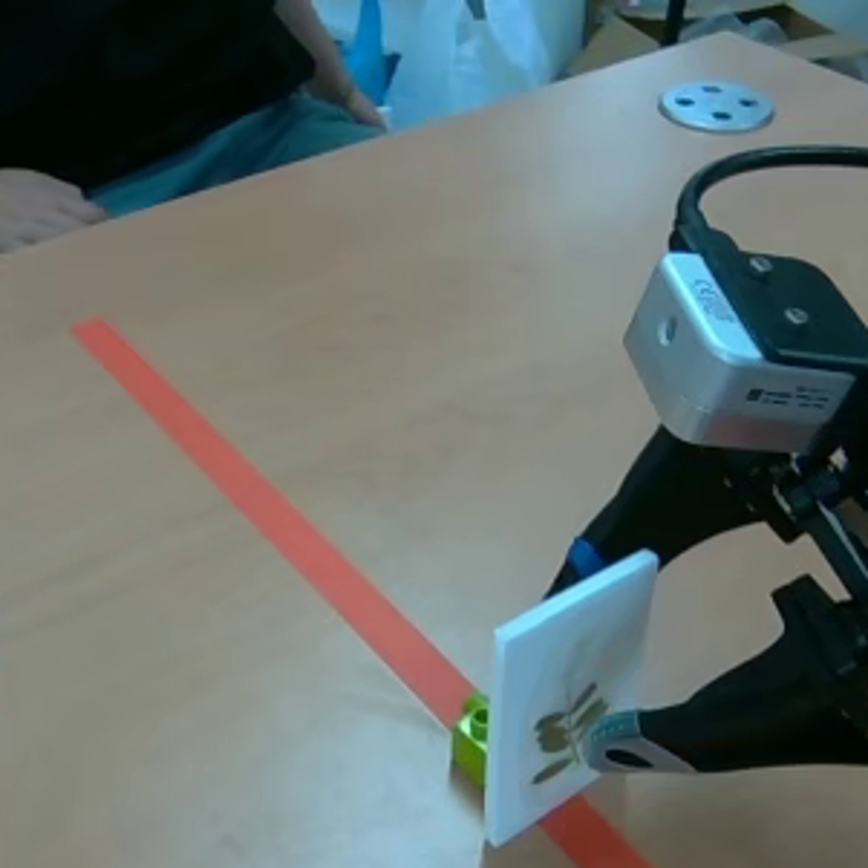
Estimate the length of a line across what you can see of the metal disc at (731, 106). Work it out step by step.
Real span: about 7.8 cm
Edge pixels: (661, 106), (774, 106)
Span in pixels = 774 - 661 = 113 px
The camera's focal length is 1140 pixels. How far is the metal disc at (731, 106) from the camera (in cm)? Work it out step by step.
Depth = focal length * real span / span in pixels = 1140 * 7.8 / 113 = 78.7 cm
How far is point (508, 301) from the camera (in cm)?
61.1
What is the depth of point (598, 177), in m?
0.713
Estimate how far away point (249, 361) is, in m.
0.575
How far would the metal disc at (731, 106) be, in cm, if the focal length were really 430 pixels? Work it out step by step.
Depth = focal length * real span / span in pixels = 430 * 7.8 / 113 = 29.7 cm
